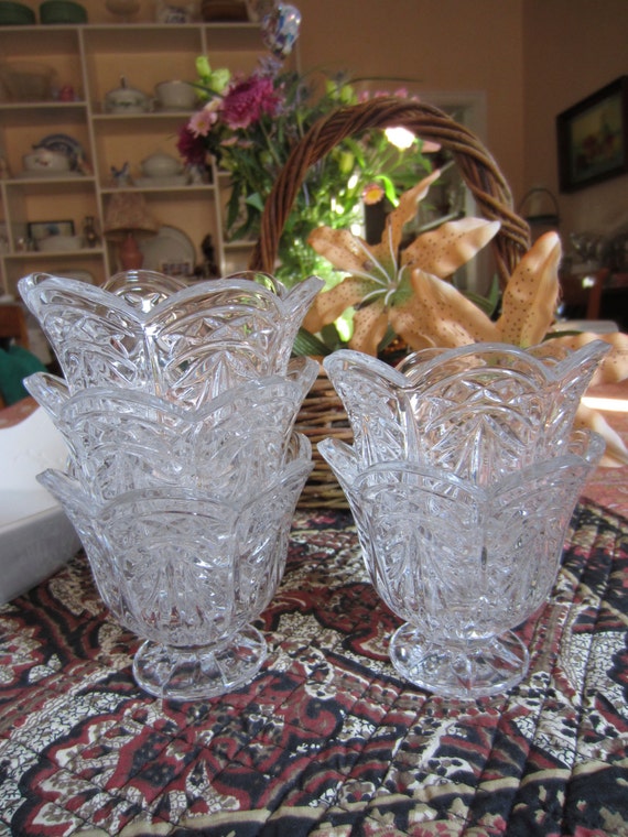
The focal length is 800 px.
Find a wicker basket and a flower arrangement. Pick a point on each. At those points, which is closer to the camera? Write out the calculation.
Wicker basket: at (285, 193), depth: about 56.2 cm
Flower arrangement: at (268, 143), depth: about 88.4 cm
Compare the depths: 56.2 < 88.4
Closer: wicker basket
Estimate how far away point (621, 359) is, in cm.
43.8
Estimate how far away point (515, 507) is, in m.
0.35
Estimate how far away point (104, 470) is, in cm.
39.3
